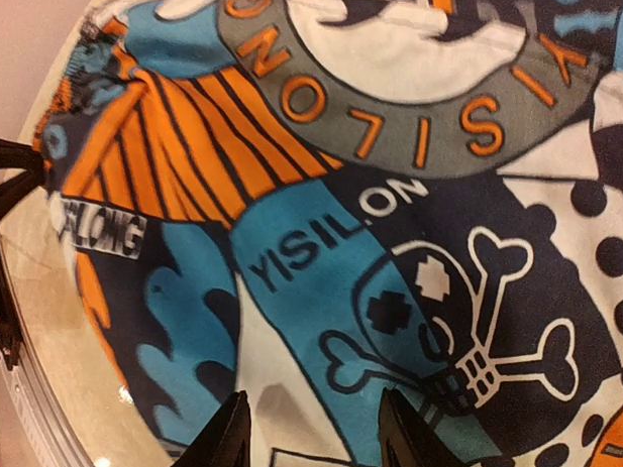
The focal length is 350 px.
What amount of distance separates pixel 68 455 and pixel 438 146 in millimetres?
379

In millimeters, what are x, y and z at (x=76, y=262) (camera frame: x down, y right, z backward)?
(12, -95, -117)

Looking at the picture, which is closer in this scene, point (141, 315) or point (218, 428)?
point (218, 428)

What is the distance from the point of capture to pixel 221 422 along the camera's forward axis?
7.4 centimetres

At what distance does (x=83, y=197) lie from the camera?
117 millimetres

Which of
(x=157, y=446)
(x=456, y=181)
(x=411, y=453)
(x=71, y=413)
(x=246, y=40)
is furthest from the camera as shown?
(x=71, y=413)

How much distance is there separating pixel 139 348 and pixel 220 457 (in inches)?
2.65

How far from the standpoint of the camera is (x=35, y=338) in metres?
0.260

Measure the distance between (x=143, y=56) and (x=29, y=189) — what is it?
0.380ft

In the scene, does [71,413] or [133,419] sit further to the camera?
[71,413]

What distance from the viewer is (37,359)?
255 millimetres

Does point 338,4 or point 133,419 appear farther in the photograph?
point 133,419

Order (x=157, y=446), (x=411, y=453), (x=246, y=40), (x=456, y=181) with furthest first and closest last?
(x=157, y=446) > (x=246, y=40) > (x=456, y=181) > (x=411, y=453)

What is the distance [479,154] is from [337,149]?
0.157 feet

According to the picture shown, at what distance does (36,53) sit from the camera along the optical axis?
345 millimetres

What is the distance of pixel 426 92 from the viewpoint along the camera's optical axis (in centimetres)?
10.6

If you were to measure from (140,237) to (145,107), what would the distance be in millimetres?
57

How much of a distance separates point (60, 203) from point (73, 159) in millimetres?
19

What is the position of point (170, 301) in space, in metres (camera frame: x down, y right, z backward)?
(0.025, -0.052, -0.119)

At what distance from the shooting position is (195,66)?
0.132m

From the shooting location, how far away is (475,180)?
10.1cm

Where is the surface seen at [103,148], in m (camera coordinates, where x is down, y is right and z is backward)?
(-0.035, -0.087, -0.123)

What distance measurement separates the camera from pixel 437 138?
0.346 ft
